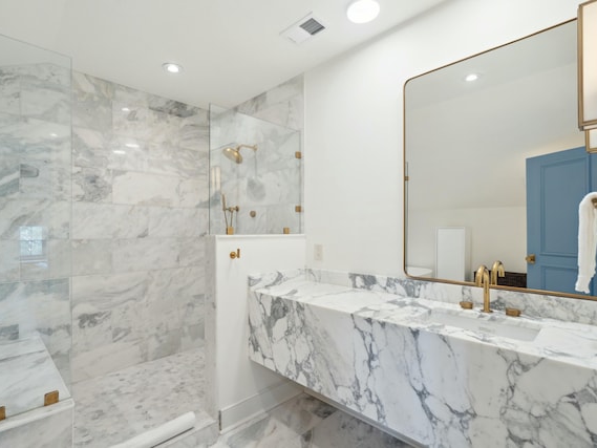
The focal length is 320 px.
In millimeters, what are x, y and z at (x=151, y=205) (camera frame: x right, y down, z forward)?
(-1323, -169, 2836)

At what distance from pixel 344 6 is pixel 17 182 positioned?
6.16 ft

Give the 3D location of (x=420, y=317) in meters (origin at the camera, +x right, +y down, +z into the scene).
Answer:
(0.55, 0.43, 1.45)

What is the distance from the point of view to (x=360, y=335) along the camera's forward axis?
1.44m

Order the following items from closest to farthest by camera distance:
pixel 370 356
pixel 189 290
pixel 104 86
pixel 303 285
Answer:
pixel 370 356
pixel 303 285
pixel 104 86
pixel 189 290

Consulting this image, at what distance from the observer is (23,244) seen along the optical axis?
1459mm

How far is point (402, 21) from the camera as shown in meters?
1.88

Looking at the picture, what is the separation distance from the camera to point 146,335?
275 cm

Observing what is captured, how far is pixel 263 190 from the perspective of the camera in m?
2.36

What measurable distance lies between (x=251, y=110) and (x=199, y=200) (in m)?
1.02

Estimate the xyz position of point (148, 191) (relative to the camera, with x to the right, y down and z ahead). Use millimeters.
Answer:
(-1345, -290, 2823)

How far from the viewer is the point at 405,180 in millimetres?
1848

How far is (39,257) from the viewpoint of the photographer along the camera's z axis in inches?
58.5

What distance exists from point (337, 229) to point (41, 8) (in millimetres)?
2143

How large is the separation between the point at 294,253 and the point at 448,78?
4.71 feet

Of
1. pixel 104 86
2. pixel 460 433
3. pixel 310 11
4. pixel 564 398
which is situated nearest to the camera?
pixel 564 398

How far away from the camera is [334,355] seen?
1535 millimetres

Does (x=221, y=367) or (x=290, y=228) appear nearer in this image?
(x=221, y=367)

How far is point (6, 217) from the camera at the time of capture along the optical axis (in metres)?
1.43

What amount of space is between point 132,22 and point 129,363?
253 centimetres

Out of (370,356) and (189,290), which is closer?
(370,356)

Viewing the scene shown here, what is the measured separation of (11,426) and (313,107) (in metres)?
2.38

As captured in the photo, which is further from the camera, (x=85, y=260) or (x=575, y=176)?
(x=85, y=260)
